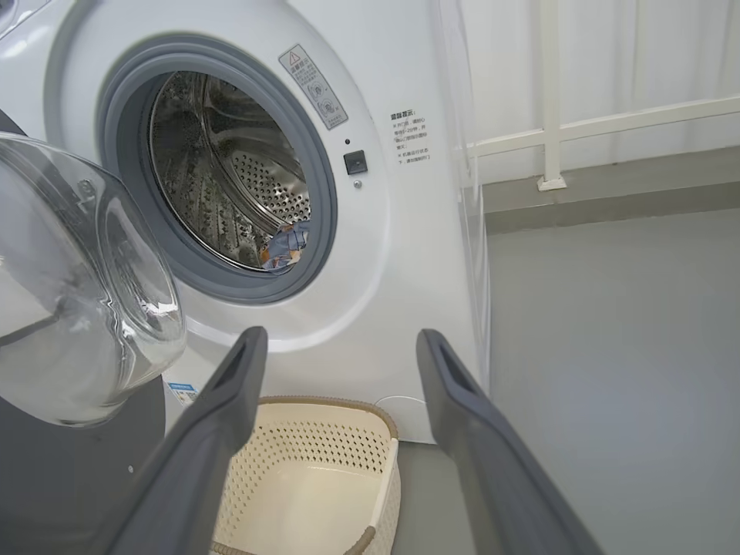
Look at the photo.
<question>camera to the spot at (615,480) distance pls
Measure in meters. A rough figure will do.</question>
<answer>Approx. 0.48 meters</answer>
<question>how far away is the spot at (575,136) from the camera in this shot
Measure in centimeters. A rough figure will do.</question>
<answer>Approx. 103 centimeters</answer>
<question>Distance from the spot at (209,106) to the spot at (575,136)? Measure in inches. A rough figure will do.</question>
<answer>Approx. 36 inches</answer>
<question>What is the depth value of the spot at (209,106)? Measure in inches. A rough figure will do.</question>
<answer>Approx. 25 inches</answer>
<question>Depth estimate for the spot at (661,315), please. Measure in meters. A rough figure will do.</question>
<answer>Approx. 0.71 meters</answer>
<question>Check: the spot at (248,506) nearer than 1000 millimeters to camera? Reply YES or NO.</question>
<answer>YES</answer>
